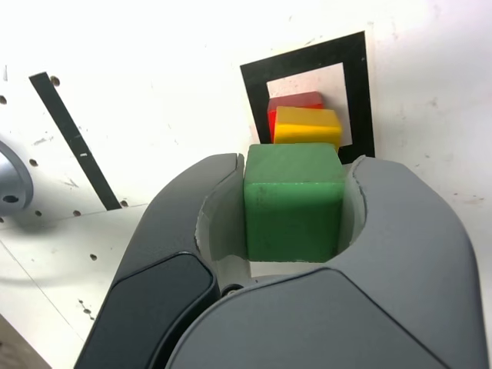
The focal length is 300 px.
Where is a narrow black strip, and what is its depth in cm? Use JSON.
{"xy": [43, 86], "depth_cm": 27.4}
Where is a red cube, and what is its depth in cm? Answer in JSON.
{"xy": [311, 100], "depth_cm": 22.6}
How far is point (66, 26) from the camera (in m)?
0.246
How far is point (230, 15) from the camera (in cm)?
22.8
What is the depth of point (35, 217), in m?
0.356
